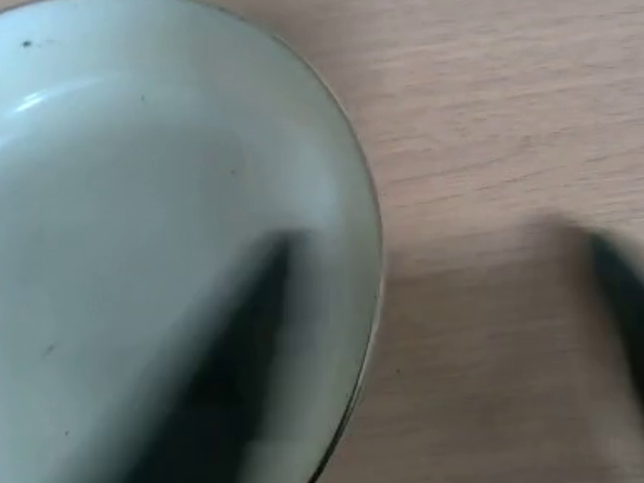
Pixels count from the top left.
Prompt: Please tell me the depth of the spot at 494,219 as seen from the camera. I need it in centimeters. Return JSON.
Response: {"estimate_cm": 14.9}

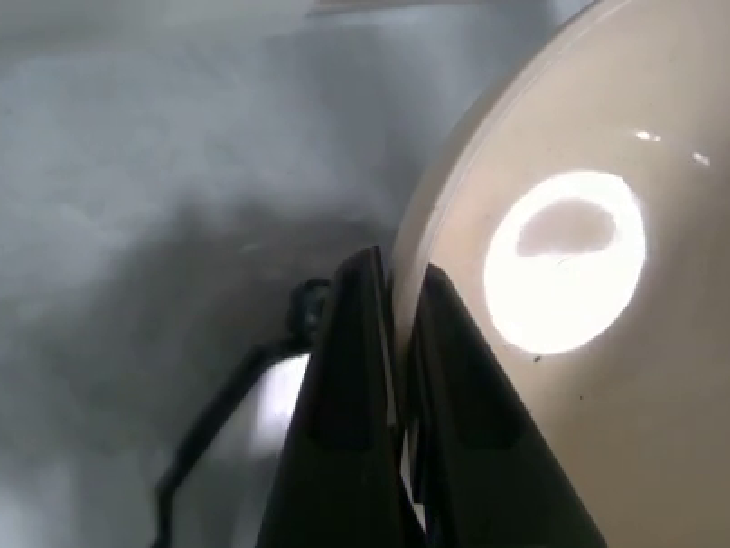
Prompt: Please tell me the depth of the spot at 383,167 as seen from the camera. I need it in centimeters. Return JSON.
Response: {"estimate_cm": 72.4}

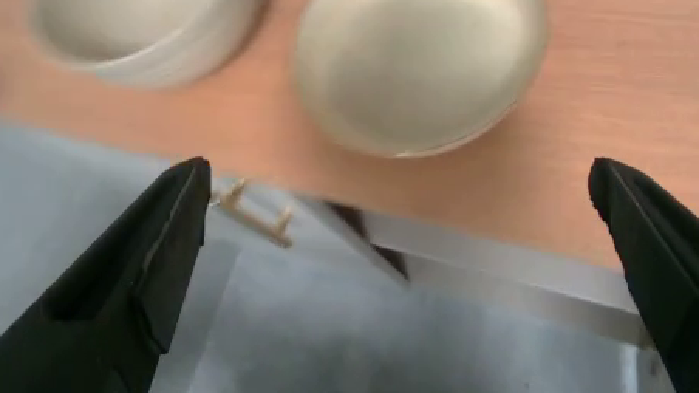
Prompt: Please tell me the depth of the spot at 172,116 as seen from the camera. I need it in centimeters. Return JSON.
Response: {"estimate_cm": 35.9}

